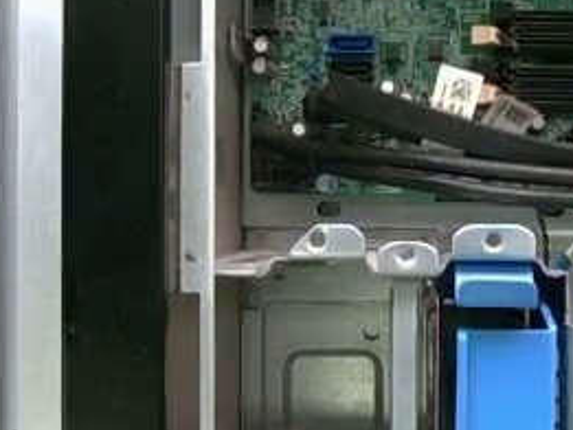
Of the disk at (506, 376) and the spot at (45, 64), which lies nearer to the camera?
The disk at (506, 376).

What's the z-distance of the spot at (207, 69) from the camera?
17.3 centimeters.

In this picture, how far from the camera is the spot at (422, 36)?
31.4 centimeters.

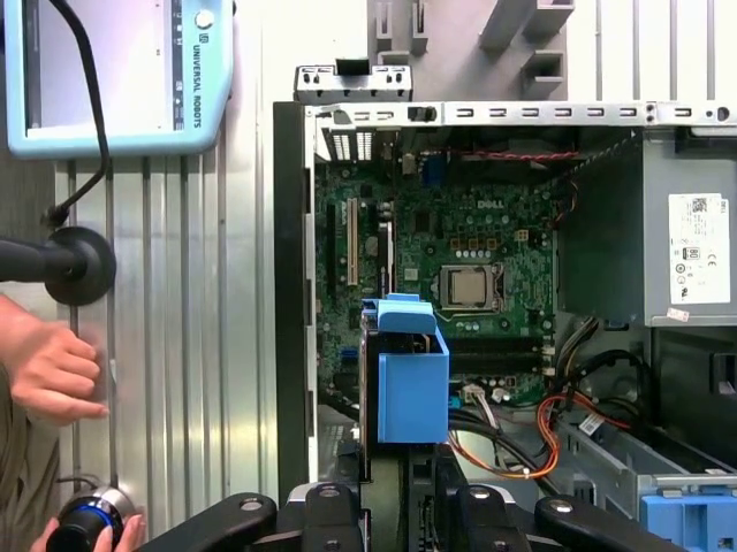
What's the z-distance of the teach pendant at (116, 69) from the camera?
44.7 centimeters.

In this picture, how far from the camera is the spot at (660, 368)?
45.4 centimeters.

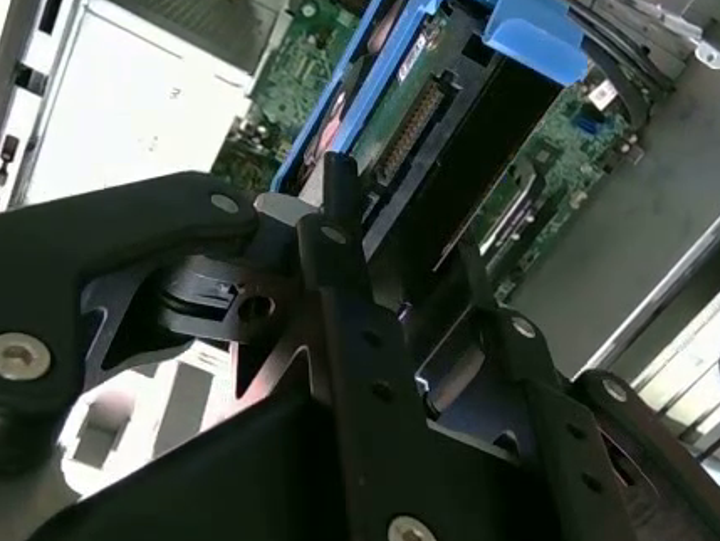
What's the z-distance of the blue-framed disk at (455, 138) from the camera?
13.3 centimeters.

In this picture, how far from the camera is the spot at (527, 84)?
12.8 centimeters.

